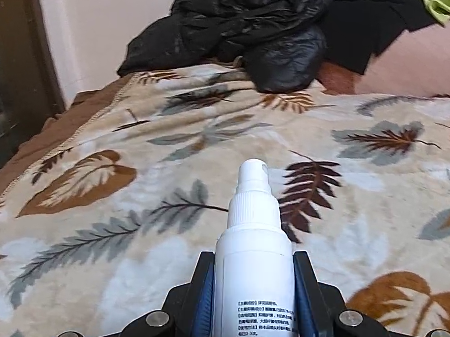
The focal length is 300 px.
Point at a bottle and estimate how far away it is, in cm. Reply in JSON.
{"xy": [254, 331], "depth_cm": 8.3}
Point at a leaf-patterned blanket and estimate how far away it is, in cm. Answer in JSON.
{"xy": [443, 213], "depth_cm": 26.3}
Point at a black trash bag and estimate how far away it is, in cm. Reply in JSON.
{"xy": [284, 64], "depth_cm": 55.6}
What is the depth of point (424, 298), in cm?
18.8
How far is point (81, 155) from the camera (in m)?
0.39
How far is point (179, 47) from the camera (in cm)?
61.9
